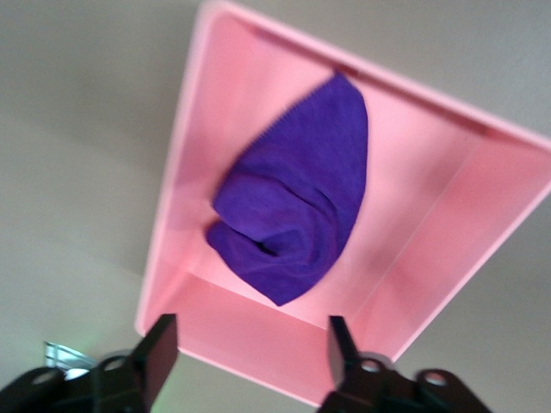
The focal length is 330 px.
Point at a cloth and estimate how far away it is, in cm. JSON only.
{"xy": [287, 201], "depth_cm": 32.2}
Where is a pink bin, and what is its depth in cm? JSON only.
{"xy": [458, 175], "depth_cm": 31.3}
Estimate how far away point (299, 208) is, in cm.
32.0
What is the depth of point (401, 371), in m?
0.447
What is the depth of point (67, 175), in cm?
39.5
